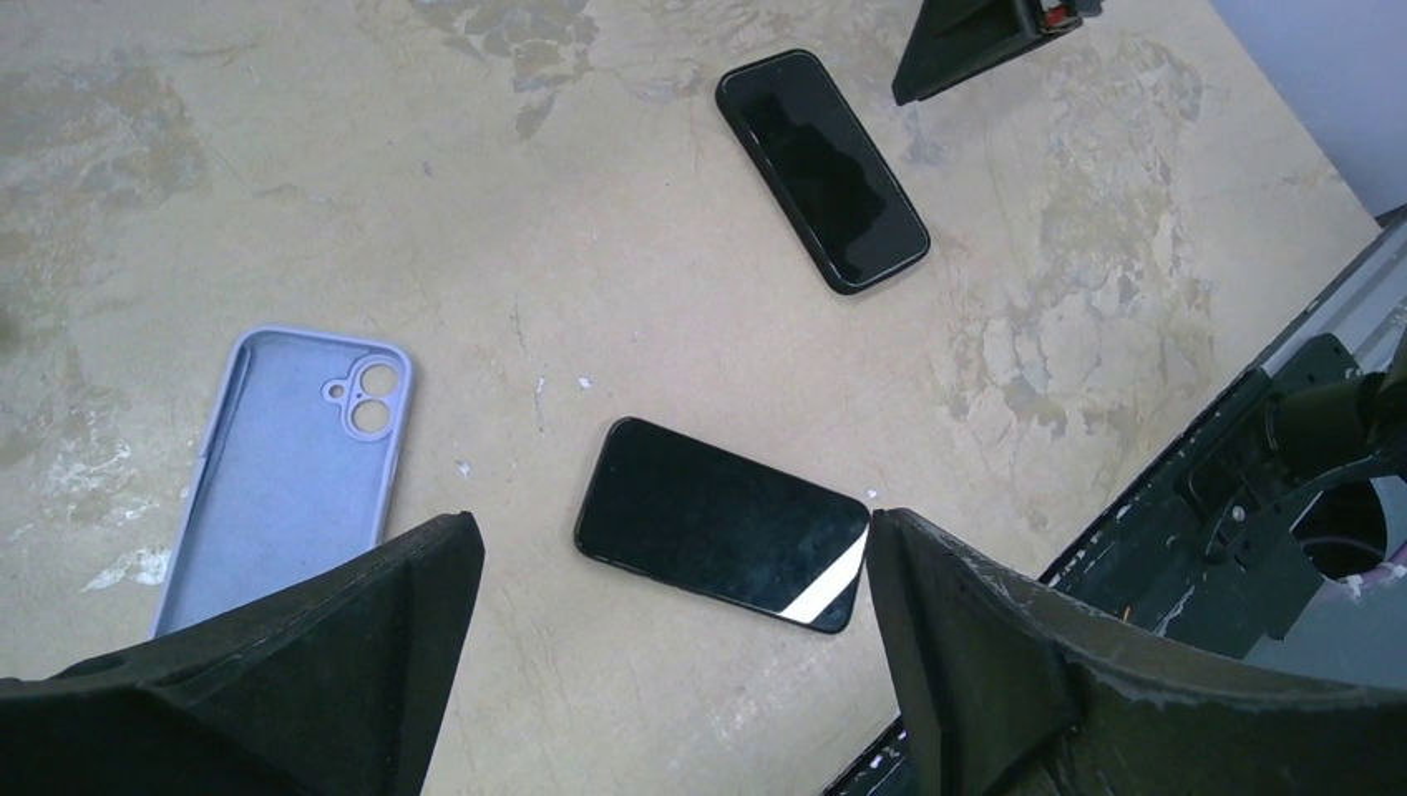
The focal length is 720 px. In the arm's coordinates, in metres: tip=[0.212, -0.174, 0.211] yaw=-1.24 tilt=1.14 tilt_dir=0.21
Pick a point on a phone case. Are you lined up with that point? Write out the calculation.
Phone case: pixel (291, 473)
Going straight down, the gripper lands at: (582, 578)
Offset right in the image ≈ -0.129 m
Offset up in the image ≈ 0.041 m
Image right, in the arm's axes = (cos(yaw), sin(yaw)) = (cos(-1.24), sin(-1.24)) = (0.325, -0.946)
Image up, in the arm's axes = (-sin(yaw), cos(yaw)) = (0.946, 0.325)
Move = offset right × image right + offset up × image up = -0.129 × (0.325, -0.946) + 0.041 × (0.946, 0.325) = (-0.003, 0.135) m
New position = tip + move = (0.212, -0.174) + (-0.003, 0.135) = (0.209, -0.039) m
Length of the move = √((-0.003)² + 0.135²) = 0.135 m
Lined up (within 0.02 m)? 0.135 ≥ 0.02, so no
